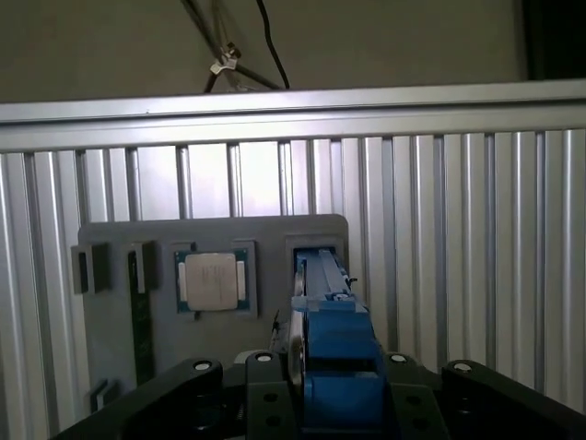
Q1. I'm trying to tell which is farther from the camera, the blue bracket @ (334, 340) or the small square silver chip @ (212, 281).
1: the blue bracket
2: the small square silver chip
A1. 2

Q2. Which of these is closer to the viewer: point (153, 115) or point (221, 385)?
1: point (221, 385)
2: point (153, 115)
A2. 1

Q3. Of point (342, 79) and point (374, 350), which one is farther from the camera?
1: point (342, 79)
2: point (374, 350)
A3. 1

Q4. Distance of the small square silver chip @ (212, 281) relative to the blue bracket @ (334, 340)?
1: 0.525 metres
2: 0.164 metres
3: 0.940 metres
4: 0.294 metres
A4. 2

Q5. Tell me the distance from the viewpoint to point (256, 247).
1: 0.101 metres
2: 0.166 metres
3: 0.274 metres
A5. 3

